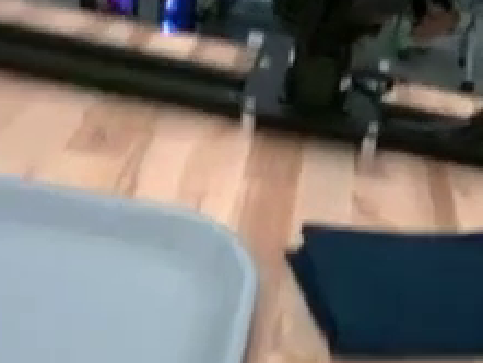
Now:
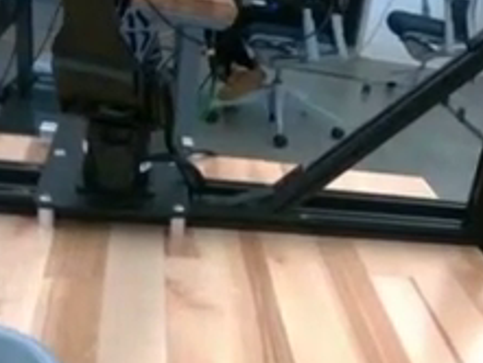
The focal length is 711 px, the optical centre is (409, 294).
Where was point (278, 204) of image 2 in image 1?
[469, 138]
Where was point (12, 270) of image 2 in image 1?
[215, 166]
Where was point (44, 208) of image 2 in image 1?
[247, 114]
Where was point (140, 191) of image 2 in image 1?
[337, 107]
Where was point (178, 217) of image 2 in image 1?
[370, 137]
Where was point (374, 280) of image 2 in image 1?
out of view
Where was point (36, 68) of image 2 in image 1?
out of view
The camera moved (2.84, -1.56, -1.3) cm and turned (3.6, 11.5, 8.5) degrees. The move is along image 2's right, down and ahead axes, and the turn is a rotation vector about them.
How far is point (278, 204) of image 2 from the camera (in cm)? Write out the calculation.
Same point in image 1: (469, 138)
Lens distortion: small
Corrected for the turn = (469, 138) rotated by (-3.6, -11.5, -8.5) degrees = (306, 187)
Disparity in x = 306 - 278 = 28 px
Pixels from centre = 306 - 409 = -103 px
Depth = (focal length * move right - pixels from centre * move ahead) / disparity = (711 * 2.84 - (-103) * (-1.3)) / 28 = (2019.24 - 133.9) / 28 = 1885.34 / 28 = 67.3 cm
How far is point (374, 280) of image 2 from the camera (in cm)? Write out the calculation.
Same point in image 1: out of view, so can't triangulate
Estimated depth: about 64.5 cm
